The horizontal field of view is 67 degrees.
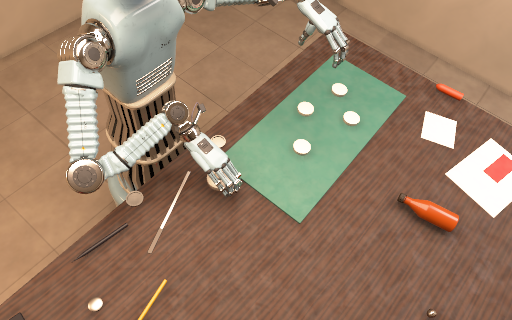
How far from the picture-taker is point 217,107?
94.68 inches

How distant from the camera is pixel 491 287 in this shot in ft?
3.707

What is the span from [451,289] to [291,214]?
0.502m

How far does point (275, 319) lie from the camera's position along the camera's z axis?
1029 mm

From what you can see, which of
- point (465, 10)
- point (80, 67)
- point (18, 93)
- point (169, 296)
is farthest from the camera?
point (465, 10)

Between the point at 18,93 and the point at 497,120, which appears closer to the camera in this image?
the point at 497,120

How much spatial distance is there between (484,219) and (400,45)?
1969 mm

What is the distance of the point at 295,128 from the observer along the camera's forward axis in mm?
1381

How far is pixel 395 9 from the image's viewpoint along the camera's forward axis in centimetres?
283.3

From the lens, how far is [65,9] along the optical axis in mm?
2625

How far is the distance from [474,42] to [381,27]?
667 mm

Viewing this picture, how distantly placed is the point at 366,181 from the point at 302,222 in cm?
27.5

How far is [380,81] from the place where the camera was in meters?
1.551

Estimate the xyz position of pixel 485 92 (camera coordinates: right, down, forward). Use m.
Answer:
(1.587, -0.467, 2.691)

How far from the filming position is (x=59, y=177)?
2046mm

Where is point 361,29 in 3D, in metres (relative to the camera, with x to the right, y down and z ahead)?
(0.801, -0.991, 2.954)

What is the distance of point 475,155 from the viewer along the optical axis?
1392 mm

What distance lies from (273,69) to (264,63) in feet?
0.263

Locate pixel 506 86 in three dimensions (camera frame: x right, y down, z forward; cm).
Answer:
(171.7, -50.4, 266.7)

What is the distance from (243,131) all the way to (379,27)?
211.2 centimetres

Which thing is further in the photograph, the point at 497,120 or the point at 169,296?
the point at 497,120

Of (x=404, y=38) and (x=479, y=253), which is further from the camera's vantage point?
(x=404, y=38)

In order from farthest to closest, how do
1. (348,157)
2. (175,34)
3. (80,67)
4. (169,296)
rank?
(348,157) → (175,34) → (169,296) → (80,67)
